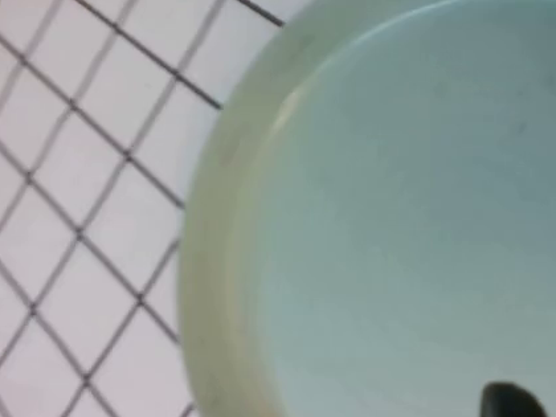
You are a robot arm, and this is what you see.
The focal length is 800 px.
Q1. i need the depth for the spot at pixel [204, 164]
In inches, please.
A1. 11.8

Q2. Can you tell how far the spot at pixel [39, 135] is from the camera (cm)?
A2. 39.0

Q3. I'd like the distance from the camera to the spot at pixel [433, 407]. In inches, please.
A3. 9.6

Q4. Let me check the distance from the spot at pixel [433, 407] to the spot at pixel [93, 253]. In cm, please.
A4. 17.4

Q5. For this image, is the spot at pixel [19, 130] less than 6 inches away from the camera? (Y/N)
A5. N

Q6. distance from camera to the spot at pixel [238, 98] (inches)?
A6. 11.7

